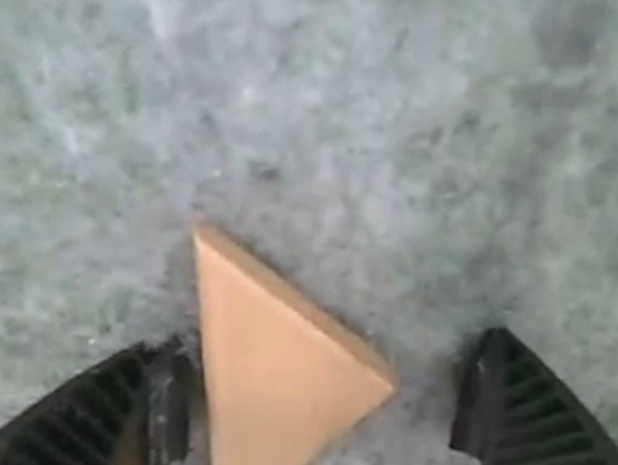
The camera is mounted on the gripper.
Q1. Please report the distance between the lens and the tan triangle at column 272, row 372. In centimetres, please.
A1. It's about 11.3 cm away.

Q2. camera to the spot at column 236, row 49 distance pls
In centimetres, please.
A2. About 9.8 cm.

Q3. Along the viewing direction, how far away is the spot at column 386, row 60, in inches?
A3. Depth: 4.0 in.

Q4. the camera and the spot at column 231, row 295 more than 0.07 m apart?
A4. yes

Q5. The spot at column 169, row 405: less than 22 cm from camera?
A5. yes

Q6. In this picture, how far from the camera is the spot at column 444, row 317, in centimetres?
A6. Close to 11.8 cm.

